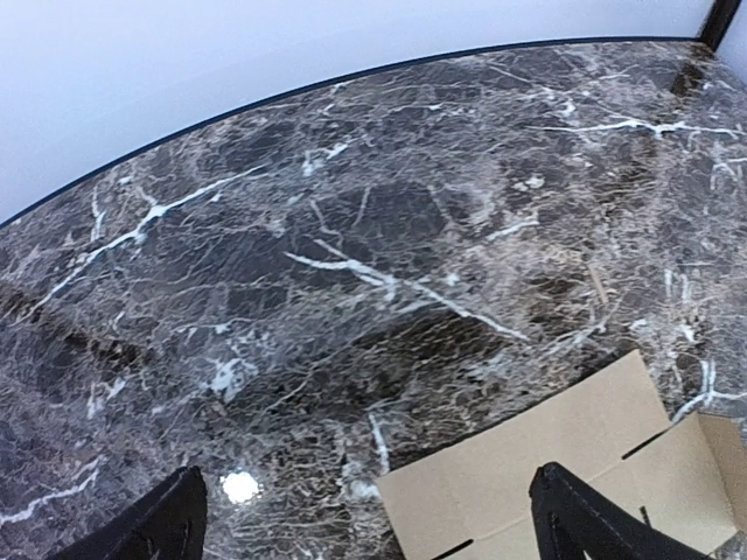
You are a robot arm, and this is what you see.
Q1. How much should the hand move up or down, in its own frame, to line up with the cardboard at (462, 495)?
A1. About 10.5 cm down.

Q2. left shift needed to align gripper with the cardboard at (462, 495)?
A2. No.

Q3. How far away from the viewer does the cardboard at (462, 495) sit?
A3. Somewhere near 20.0 cm.

